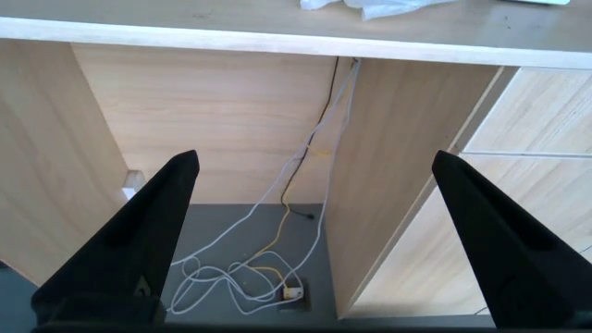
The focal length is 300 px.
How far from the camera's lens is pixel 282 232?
3.978ft

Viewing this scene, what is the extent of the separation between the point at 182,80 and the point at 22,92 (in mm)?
344

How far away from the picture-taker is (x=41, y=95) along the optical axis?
2.235 ft

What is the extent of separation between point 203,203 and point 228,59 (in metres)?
0.65

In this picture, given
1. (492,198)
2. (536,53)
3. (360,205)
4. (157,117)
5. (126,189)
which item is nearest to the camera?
(492,198)

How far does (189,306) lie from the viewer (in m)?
1.03

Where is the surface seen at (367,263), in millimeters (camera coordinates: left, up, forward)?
(-172, -224, 766)

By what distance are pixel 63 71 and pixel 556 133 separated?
3.208 ft

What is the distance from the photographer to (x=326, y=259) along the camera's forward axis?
3.814ft

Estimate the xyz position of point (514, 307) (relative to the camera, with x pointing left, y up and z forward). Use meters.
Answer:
(-0.059, -0.037, 0.085)

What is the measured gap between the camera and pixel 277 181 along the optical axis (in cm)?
119.4

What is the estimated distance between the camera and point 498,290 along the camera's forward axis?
3.61 inches

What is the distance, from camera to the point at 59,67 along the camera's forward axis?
73.2cm

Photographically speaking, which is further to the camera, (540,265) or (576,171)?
(576,171)

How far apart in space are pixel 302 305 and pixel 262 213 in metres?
0.39

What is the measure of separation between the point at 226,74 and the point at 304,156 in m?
0.39

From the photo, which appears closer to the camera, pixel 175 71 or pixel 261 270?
pixel 175 71

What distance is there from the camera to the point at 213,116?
953 mm

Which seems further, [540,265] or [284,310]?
[284,310]

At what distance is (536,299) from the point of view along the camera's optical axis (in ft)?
0.25

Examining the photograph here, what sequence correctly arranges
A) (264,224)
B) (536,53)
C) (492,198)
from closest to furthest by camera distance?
(492,198), (536,53), (264,224)

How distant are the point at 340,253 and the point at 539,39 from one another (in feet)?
2.61

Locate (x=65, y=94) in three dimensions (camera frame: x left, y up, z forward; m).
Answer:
(0.565, 0.187, 0.753)
